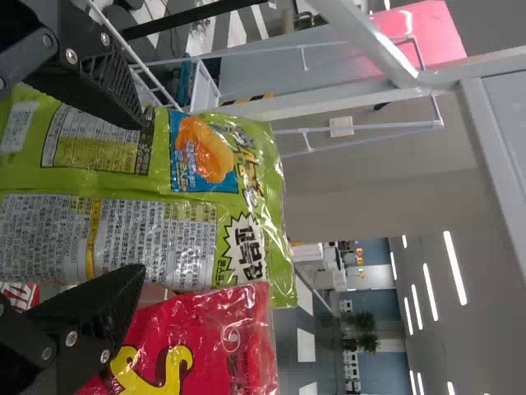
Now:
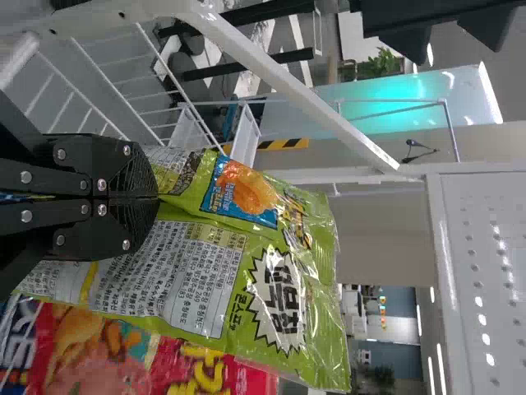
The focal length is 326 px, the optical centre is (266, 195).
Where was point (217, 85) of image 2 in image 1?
[165, 43]
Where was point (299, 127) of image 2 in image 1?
[262, 83]
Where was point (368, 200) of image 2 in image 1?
[343, 152]
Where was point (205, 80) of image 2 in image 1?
[149, 37]
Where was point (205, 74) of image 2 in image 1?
[149, 30]
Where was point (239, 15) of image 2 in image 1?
out of view
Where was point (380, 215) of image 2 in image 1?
[357, 166]
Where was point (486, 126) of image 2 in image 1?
[456, 61]
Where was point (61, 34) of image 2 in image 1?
out of view
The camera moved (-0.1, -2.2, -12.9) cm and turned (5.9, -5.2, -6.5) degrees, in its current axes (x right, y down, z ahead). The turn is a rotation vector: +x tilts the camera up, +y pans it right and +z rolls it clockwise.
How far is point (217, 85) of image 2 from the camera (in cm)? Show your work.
Same point in image 1: (165, 43)
Lens distortion: small
With the camera's turn undone = (165, 43) rotated by (-5.9, 5.2, 6.5) degrees = (215, 77)
Disparity in y = 77 - 85 = -8 px, too small to triangulate
Depth ~ 267.0 cm
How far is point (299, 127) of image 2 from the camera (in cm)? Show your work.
Same point in image 1: (262, 83)
Lens distortion: small
With the camera's turn undone = (262, 83) rotated by (-5.9, 5.2, 6.5) degrees = (302, 121)
Disparity in y = 121 - 127 = -6 px, too small to triangulate
Depth ~ 217.8 cm
